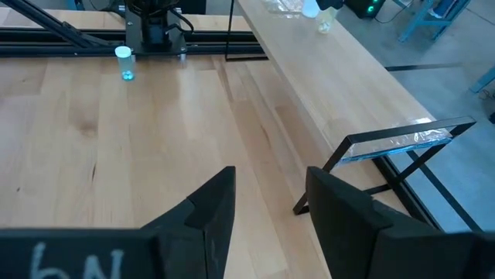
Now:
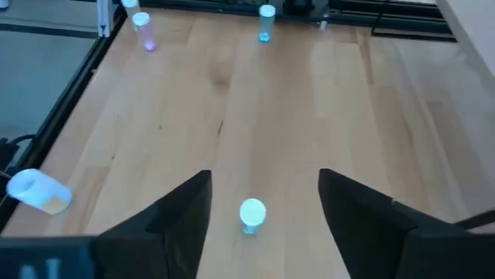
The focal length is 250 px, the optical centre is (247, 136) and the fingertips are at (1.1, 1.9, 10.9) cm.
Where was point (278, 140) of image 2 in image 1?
[157, 169]
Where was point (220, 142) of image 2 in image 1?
[95, 186]
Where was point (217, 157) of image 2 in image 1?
[95, 201]
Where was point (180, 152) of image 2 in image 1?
[48, 209]
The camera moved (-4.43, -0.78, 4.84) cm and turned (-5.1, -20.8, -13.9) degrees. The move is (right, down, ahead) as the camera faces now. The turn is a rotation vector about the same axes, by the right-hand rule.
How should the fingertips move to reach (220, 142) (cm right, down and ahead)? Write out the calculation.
In image 1: (95, 186)
Lens distortion: small, but the parallax is too slight for a reliable depth
Depth ≈ 36.4 cm
Right of the camera = (x - centre x) × depth / focal length = (220 - 247) × 36.4 / 250 = -3.9 cm
Down from the camera = (y - centre y) × depth / focal length = (142 - 136) × 36.4 / 250 = 0.9 cm
Offset = (right, down, depth) - fingertips = (-3.9, 0.9, 36.4) - (1.1, 1.9, 10.9) = (-5.0, -1.0, 25.5) cm
If I closed now, would that point be between the fingertips? no
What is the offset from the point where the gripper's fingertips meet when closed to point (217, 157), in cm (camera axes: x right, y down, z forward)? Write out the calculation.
In image 1: (95, 201)
Lens distortion: small, but the parallax is too slight for a reliable depth
Depth ≈ 35.1 cm
Right of the camera = (x - centre x) × depth / focal length = (217 - 247) × 35.1 / 250 = -4.2 cm
Down from the camera = (y - centre y) × depth / focal length = (157 - 136) × 35.1 / 250 = 2.9 cm
Offset = (right, down, depth) - fingertips = (-4.2, 2.9, 35.1) - (1.1, 1.9, 10.9) = (-5.3, 1.0, 24.2) cm
If I closed now, would that point be between the fingertips? no
